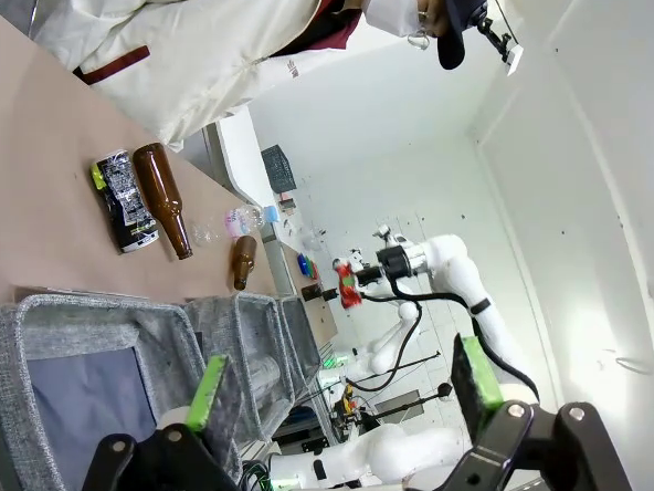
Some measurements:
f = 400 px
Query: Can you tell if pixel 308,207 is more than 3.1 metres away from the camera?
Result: yes
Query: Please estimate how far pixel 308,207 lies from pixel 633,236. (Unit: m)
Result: ~3.13 metres
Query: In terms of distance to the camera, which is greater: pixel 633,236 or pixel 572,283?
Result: pixel 572,283
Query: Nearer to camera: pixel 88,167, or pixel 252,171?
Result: pixel 88,167
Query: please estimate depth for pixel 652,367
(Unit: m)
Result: ~2.05 metres
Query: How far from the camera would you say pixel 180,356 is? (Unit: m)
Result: ~0.46 metres
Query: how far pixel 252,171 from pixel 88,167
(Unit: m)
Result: ~1.20 metres
